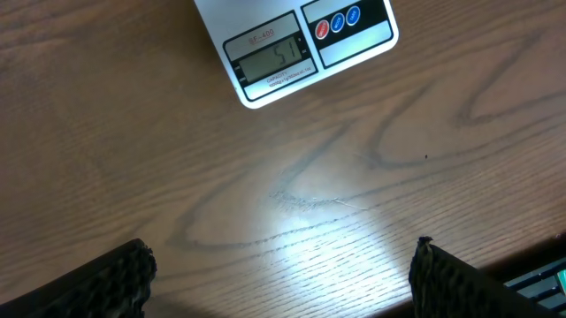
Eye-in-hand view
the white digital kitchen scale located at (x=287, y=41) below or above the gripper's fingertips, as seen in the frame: above
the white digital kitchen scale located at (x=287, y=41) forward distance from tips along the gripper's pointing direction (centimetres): 19.5
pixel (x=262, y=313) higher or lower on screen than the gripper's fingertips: lower
